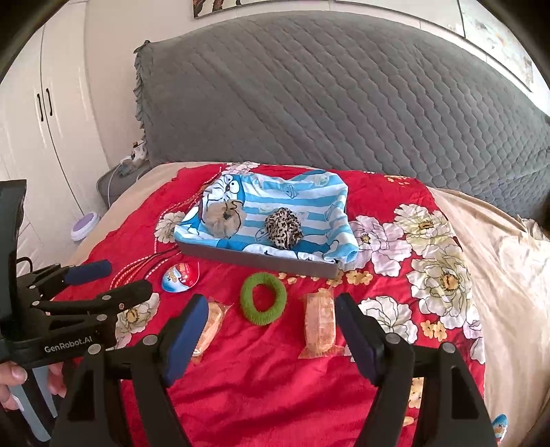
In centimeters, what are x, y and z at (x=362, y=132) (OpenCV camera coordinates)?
(27.8, -33.9, 55.9)

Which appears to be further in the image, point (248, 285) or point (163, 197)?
point (163, 197)

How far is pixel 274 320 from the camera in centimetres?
27.4

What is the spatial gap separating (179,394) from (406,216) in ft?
1.691

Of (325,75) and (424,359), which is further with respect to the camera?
(325,75)

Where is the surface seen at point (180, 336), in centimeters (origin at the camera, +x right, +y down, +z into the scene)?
(-4.0, 4.1, 7.8)

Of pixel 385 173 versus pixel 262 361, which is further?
pixel 385 173

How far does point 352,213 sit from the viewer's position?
429 mm

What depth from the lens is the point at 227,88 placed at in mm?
569

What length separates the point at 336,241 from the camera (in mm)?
317

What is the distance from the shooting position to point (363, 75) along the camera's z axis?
44.9 cm

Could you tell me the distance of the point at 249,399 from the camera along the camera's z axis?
0.196 metres

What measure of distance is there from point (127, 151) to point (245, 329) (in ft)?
4.871

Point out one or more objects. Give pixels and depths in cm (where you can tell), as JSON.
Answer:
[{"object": "white wardrobe", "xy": [41, 113]}, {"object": "beige scrunchie", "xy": [222, 221], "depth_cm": 40.9}, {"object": "green ring scrunchie", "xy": [263, 297]}, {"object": "leopard scrunchie", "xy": [284, 228], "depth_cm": 34.8}, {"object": "grey nightstand", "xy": [117, 182], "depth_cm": 84.2}, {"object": "round blue-and-red egg-shaped pack", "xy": [180, 272], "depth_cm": 31.9}]

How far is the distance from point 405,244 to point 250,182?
1.221ft

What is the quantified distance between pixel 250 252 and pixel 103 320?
25.8 cm

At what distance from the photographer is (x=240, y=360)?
0.240m

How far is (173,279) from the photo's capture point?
31.5 cm
